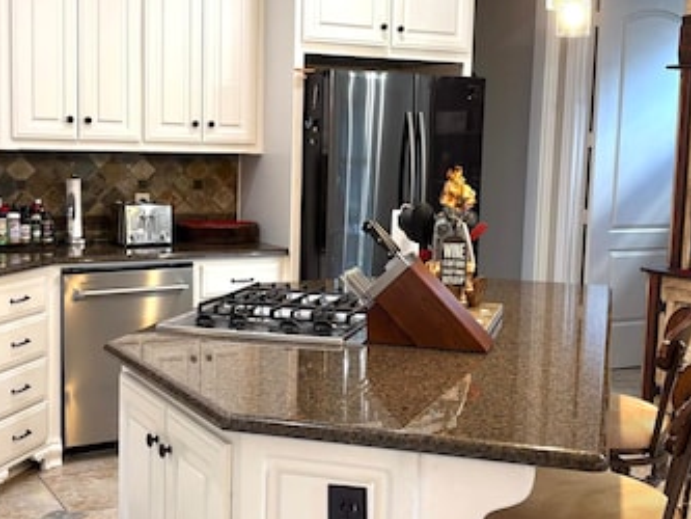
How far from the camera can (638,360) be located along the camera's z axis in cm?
634

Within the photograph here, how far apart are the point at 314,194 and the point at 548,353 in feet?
7.36

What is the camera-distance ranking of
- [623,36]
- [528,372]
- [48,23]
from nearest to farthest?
[528,372] → [48,23] → [623,36]

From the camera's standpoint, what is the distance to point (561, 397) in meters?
2.01

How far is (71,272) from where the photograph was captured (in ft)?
13.3

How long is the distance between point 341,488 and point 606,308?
5.30 ft

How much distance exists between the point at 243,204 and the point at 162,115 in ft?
2.39

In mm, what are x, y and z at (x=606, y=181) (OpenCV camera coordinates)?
(1591, -476, 5907)

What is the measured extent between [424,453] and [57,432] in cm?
280

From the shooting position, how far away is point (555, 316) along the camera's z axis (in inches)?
117

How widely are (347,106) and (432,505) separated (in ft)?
9.54

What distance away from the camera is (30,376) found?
3.92 meters

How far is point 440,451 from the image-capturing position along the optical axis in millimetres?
1707

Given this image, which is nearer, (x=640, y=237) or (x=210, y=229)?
(x=210, y=229)

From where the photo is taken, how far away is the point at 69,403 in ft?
13.6

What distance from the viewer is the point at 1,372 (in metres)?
3.72

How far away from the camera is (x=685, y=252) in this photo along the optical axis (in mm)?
4870

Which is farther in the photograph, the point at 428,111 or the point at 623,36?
the point at 623,36

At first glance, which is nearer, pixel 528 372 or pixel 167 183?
pixel 528 372

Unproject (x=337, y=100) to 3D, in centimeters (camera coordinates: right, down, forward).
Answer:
(-4, -73, 441)

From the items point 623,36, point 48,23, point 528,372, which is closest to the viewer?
point 528,372

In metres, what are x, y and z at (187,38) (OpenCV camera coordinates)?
(-0.75, -1.05, 4.52)

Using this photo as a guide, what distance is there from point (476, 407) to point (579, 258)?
4164mm
